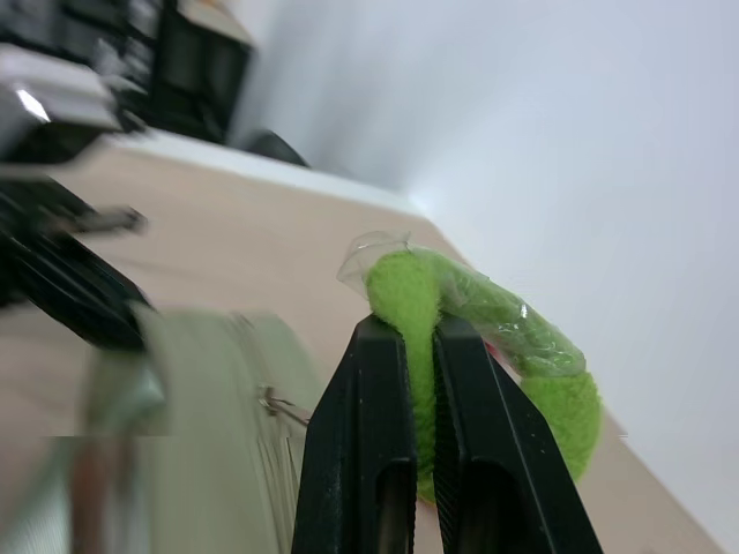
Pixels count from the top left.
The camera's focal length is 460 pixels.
Give the depth of point (450, 331) relative to the camera. (Unit: m) Tell me briefly.
0.079 m from the camera.
Find the green plush keychain. Give the pixel, then the depth in m.
(404, 293), 0.084 m
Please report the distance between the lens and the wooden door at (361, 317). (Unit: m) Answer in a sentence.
No wooden door in view, so I can't say.
Order point (408, 207) and point (441, 291) by distance to the camera: which is closest? Answer in a sentence.
Point (441, 291) is the nearer one.
